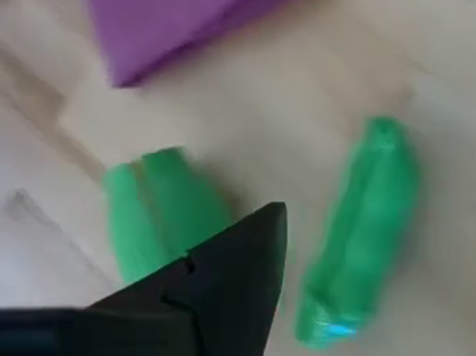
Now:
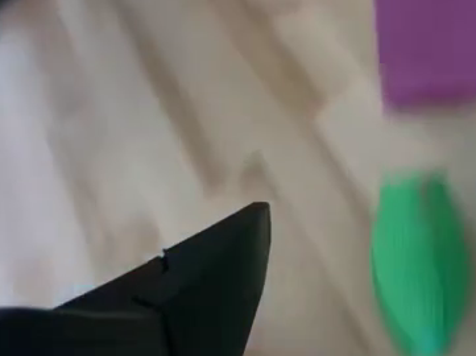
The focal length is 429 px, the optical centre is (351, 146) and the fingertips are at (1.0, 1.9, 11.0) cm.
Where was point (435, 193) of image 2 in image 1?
[157, 162]
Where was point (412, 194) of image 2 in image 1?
[127, 172]
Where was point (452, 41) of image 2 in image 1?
out of view
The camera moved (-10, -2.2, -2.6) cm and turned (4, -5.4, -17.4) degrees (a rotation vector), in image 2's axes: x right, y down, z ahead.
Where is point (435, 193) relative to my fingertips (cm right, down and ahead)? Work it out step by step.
In image 1: (157, 162)
Lens distortion: small
Without the rotation = (157, 162) rotated by (-4, 5.4, 17.4) degrees = (203, 140)
Shift in x = 203 - 435 = -232 px
Pixels from centre = 203 - 351 = -148 px
Depth = (focal length * move right - pixels from centre * move ahead) / shift = (429 * (-10) - (-148) * (-2.6)) / (-232) = (-4290 - 384.8) / (-232) = -4674.8 / (-232) = 20.2 cm
Right of the camera = (x - centre x) * depth / focal length = (435 - 351) * 20.2 / 429 = 4.0 cm
Down from the camera = (y - centre y) * depth / focal length = (193 - 146) * 20.2 / 429 = 2.2 cm
Offset = (right, down, depth) - fingertips = (4.0, 2.2, 20.2) - (1.0, 1.9, 11.0) = (3.0, 0.3, 9.2) cm
Between the fingers? no
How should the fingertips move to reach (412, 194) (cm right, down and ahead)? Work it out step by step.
In image 1: (127, 172)
Lens distortion: small
Without the rotation = (127, 172) rotated by (-4, 5.4, 17.4) degrees = (173, 140)
Shift in x = 173 - 412 = -239 px
Pixels from centre = 173 - 351 = -178 px
Depth = (focal length * move right - pixels from centre * move ahead) / shift = (429 * (-10) - (-178) * (-2.6)) / (-239) = (-4290 - 462.8) / (-239) = -4752.8 / (-239) = 19.9 cm
Right of the camera = (x - centre x) * depth / focal length = (412 - 351) * 19.9 / 429 = 2.8 cm
Down from the camera = (y - centre y) * depth / focal length = (194 - 146) * 19.9 / 429 = 2.2 cm
Offset = (right, down, depth) - fingertips = (2.8, 2.2, 19.9) - (1.0, 1.9, 11.0) = (1.8, 0.3, 8.9) cm
Between the fingers? no
